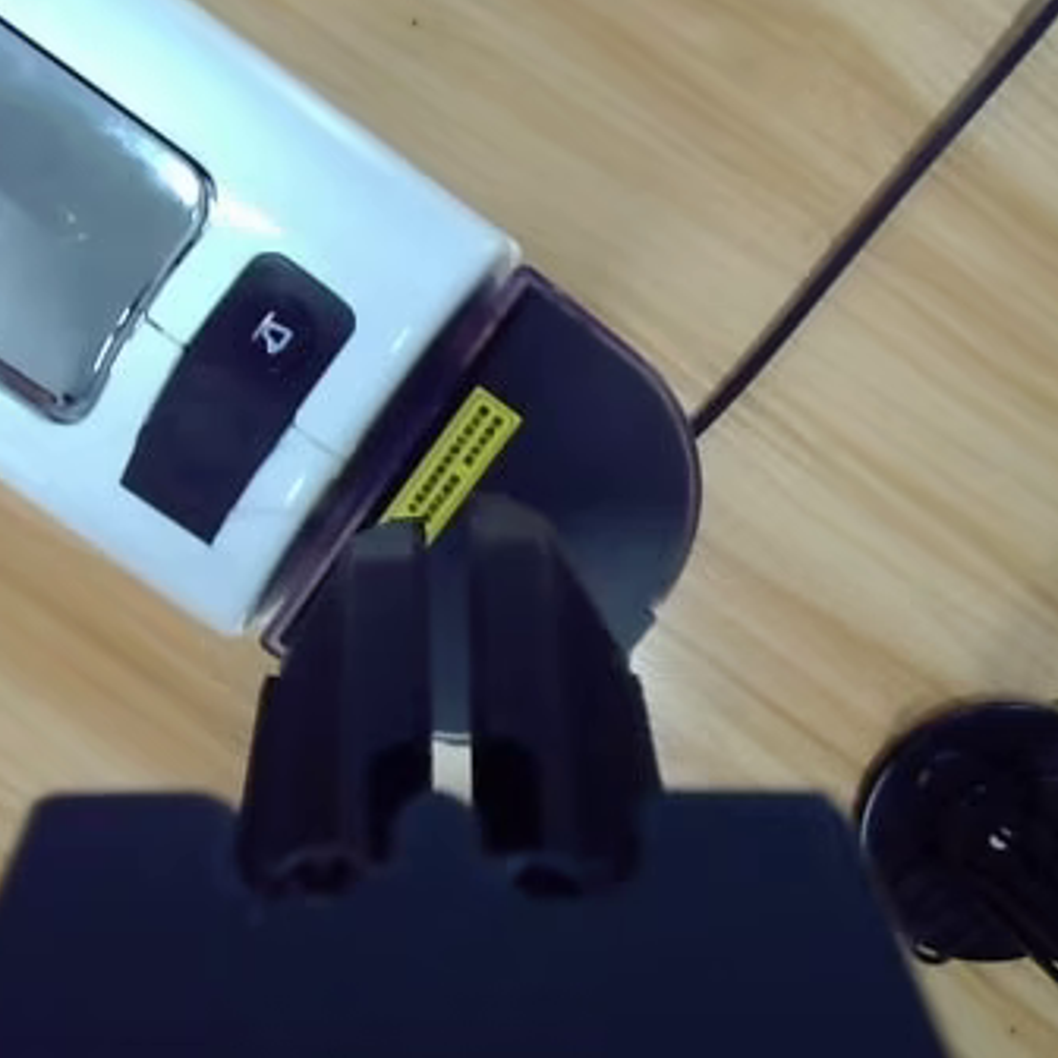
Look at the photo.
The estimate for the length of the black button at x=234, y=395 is 4.7 cm.
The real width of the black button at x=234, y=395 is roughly 2.0 cm.
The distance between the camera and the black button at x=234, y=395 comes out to 15.6 cm.
